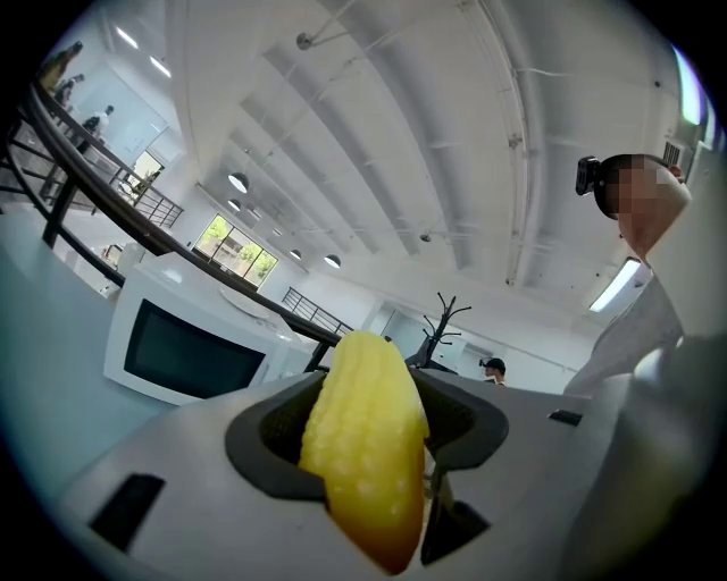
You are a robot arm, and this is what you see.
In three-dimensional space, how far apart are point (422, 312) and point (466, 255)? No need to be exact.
Looks like 6 feet.
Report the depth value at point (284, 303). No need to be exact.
That's 22 feet.
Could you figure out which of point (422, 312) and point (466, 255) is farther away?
Point (422, 312).
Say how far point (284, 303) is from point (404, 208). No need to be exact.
19 feet or so.
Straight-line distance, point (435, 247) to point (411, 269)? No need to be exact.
Around 3 feet, point to point.
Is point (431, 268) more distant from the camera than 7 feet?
yes
